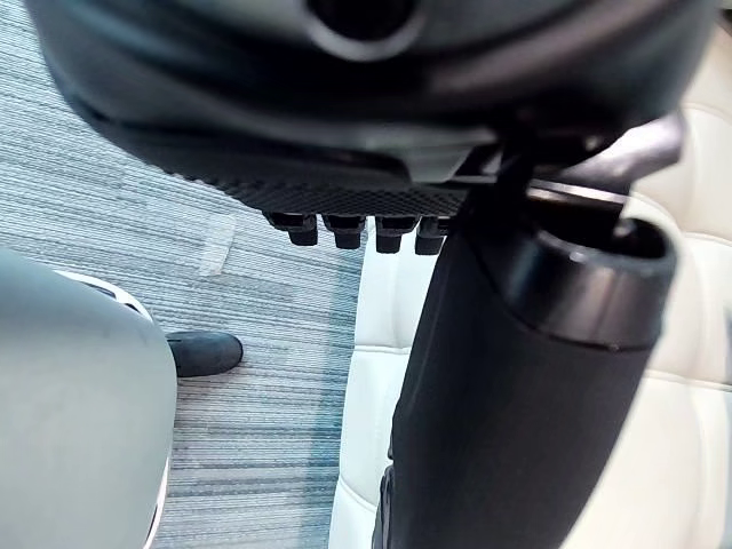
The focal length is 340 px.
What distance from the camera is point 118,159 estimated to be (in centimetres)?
52.4

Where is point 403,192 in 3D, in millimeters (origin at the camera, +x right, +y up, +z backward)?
(4, 18, -61)

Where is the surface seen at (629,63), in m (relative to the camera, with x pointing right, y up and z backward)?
(0.028, 0.025, -0.037)

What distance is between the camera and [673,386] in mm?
350

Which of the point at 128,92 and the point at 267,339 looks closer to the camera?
the point at 128,92

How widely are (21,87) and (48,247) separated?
0.245 metres

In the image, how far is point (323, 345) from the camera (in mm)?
618

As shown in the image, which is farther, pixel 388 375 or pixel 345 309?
pixel 345 309

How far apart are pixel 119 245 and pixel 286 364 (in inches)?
12.30

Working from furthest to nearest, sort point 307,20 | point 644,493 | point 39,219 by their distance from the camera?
point 39,219
point 644,493
point 307,20

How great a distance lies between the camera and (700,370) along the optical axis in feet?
1.235

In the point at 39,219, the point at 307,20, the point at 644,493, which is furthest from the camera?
the point at 39,219

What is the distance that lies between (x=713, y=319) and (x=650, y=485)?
218 mm

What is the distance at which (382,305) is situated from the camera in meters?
0.484

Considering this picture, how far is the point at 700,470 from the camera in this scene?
14.11 inches

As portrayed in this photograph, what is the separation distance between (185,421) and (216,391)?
0.059 meters

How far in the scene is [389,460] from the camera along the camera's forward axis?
1.267ft

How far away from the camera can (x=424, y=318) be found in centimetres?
6.3

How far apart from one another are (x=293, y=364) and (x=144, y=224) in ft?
1.054

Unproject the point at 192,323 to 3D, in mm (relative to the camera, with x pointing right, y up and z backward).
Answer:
(-299, -48, -543)

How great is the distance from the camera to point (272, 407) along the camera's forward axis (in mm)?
577

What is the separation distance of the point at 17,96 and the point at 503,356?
2.493 ft
